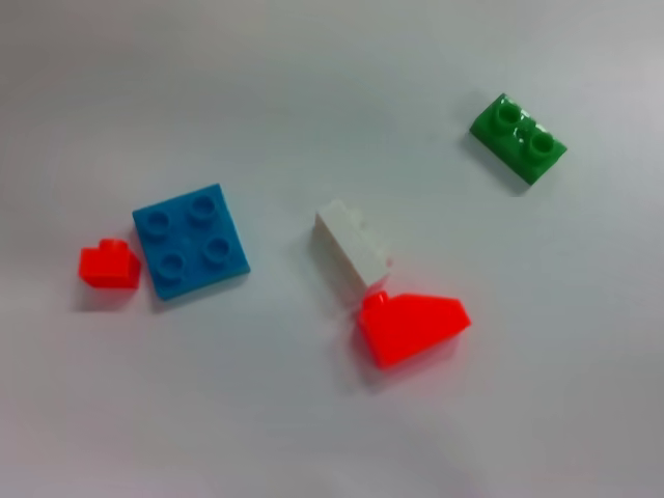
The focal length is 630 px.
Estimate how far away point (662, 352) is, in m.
0.218
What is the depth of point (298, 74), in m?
0.239
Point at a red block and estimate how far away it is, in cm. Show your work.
Pixel: (402, 326)
Edge pixels: (364, 338), (451, 298)
Size in pixels = sqrt((451 - 364)^2 + (338 - 298)^2) = 96 px
Actual size ≈ 3.1 cm
Distance = focal length * actual size / size in pixels = 630 * 3.1 / 96 = 20.3 cm
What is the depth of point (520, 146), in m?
0.225
